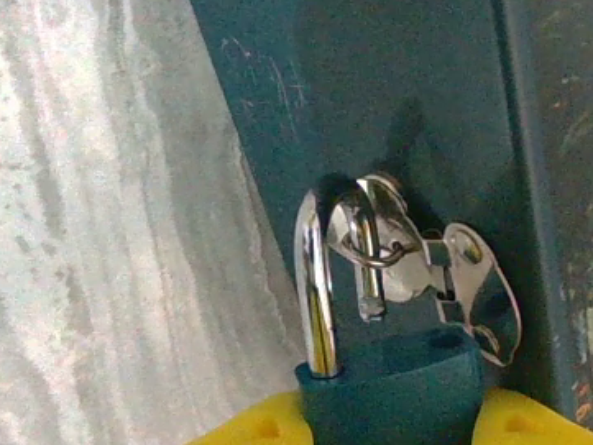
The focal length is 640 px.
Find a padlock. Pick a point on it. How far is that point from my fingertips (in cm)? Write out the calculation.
Where the fingertips would meet: pixel (392, 432), depth: about 9.3 cm
Padlock: pixel (391, 406), depth: about 7.8 cm
Forward = object depth - fingertip depth = 7.8 - 9.3 = -1.5 cm
Right of the fingertips: about 0.0 cm
Down from the fingertips: about -0.9 cm
Straight-line distance = sqrt(forward^2 + right^2 + down^2) = sqrt((-1.5)^2 + 0.0^2 + (-0.9)^2) = 1.7 cm
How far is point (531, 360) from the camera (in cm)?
8.4
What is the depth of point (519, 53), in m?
0.07
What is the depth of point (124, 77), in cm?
11.1
